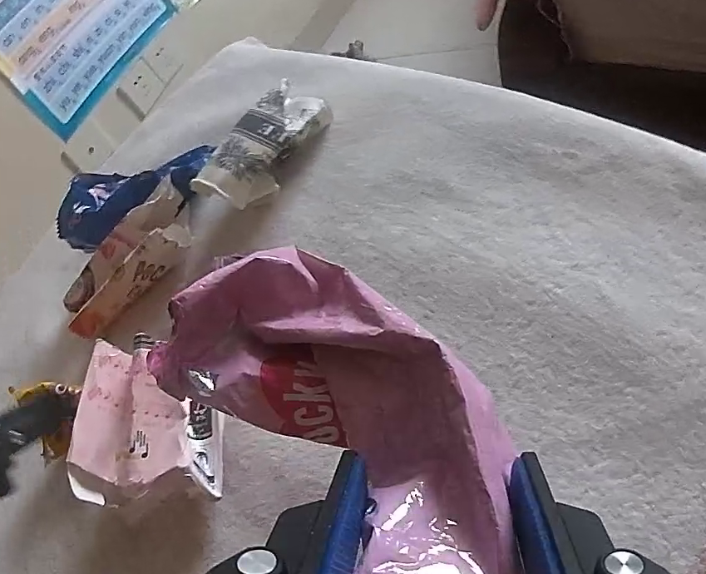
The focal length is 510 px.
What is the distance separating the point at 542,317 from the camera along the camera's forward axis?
0.18 m

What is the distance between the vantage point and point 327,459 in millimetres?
191

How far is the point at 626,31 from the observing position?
0.37 m

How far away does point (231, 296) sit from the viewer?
12.6 cm

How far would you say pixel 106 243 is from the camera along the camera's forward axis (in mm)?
296

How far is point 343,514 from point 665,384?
0.12m

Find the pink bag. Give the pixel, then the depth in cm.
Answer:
[367,415], 11.7 cm

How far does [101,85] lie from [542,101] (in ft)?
2.79

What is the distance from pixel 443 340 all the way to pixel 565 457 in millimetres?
67

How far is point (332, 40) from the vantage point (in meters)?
1.39

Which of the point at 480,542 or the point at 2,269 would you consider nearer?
the point at 480,542

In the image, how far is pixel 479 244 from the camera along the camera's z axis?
0.706 ft

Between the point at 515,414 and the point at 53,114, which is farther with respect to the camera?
the point at 53,114

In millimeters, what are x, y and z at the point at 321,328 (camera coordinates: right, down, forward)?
(-7, 9, 116)

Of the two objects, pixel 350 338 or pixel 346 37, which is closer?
pixel 350 338

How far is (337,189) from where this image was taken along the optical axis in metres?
0.27

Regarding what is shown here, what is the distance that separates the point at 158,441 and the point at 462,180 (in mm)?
181

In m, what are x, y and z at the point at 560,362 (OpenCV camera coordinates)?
(0.074, 0.026, 0.172)
